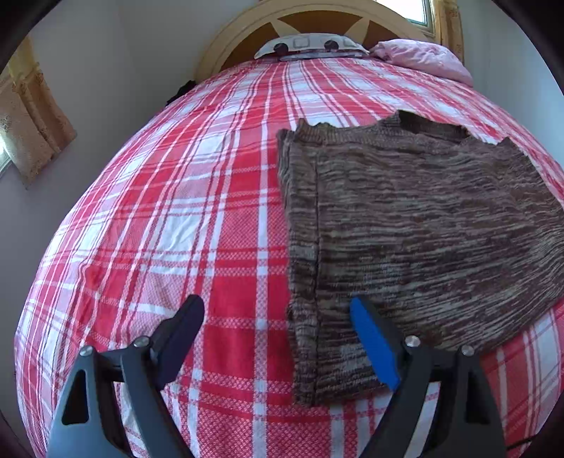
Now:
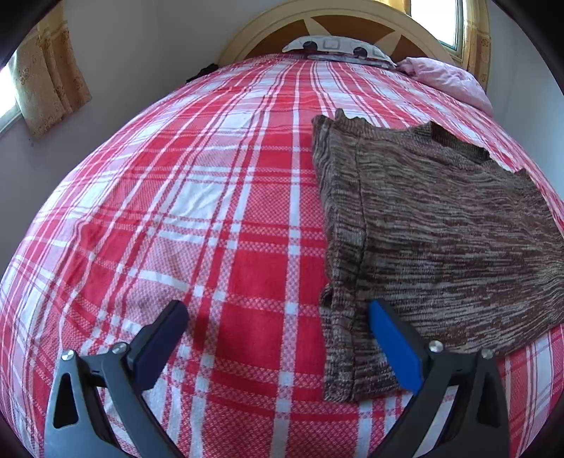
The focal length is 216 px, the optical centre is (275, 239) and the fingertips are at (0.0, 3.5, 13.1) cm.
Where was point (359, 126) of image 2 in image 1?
[322, 133]
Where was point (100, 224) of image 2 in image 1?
[100, 266]
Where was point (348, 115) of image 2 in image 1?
[313, 121]
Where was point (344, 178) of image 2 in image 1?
[301, 195]
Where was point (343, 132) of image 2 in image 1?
[305, 143]
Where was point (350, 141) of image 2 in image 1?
[311, 152]
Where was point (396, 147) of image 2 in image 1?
[360, 148]
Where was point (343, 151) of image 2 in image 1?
[302, 165]
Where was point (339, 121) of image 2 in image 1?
[300, 132]
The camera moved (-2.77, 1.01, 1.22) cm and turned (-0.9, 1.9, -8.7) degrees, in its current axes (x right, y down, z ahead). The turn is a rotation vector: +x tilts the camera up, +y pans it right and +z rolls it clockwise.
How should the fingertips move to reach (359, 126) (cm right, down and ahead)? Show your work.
Match in image 1: (322, 133)
Lens distortion: too large to triangulate
Estimated depth ~ 18.1 cm
Right of the camera ~ 8.3 cm
Down from the camera ~ -11.2 cm
Offset = (right, down, depth) - fingertips = (8.3, -11.2, 18.1) - (0.0, 3.5, 13.1) = (8.3, -14.7, 5.0) cm
Between the fingers? no
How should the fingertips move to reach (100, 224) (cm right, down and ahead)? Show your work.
Match in image 1: (100, 266)
Lens distortion: too large to triangulate
Estimated depth ~ 15.1 cm
Right of the camera ~ -16.3 cm
Down from the camera ~ -1.4 cm
Offset = (right, down, depth) - fingertips = (-16.3, -1.4, 15.1) - (0.0, 3.5, 13.1) = (-16.3, -4.9, 2.0) cm
Between the fingers? no
